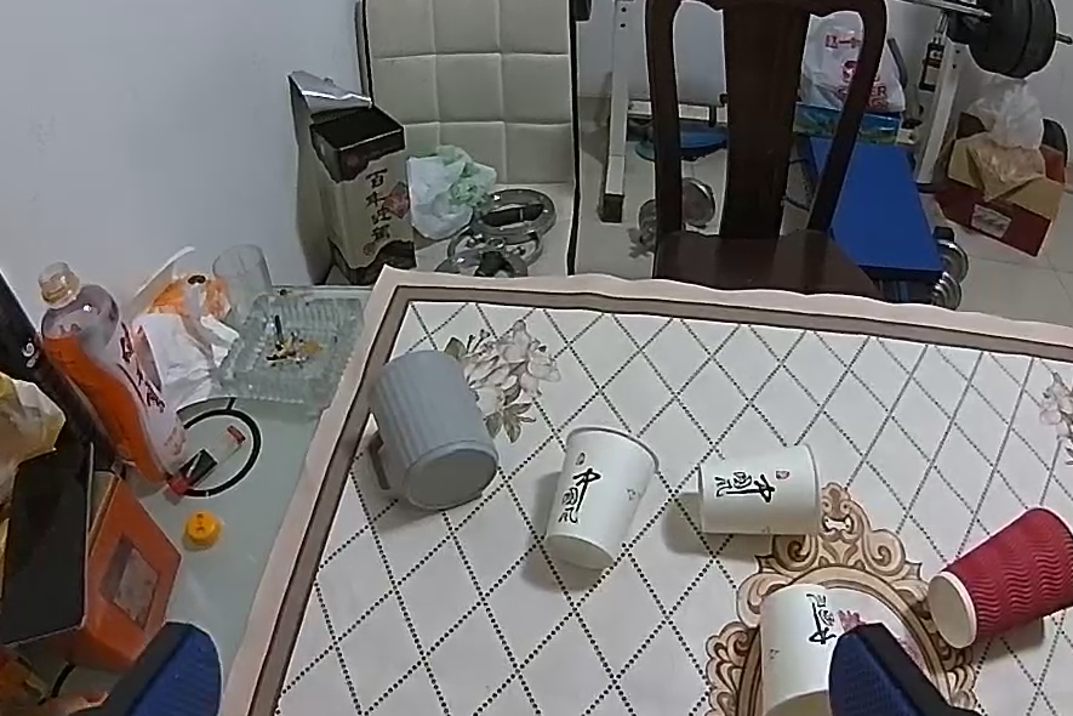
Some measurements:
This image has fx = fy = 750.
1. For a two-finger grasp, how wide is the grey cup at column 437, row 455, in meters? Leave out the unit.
0.087
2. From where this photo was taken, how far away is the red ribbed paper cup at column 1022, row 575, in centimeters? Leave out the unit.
44.1
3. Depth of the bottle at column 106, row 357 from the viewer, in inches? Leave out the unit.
20.4
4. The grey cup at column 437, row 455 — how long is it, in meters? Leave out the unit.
0.126
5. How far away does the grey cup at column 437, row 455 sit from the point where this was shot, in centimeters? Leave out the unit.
54.2
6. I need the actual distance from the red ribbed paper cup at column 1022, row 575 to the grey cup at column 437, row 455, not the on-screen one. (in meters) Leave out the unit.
0.444
